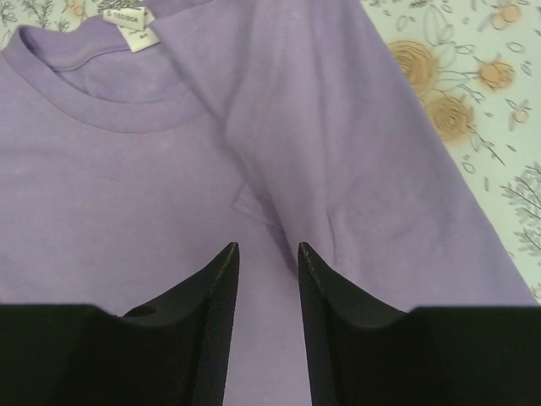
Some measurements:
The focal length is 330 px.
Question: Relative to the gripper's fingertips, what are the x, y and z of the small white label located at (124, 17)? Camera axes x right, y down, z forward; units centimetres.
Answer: (-9.5, -14.4, 6.7)

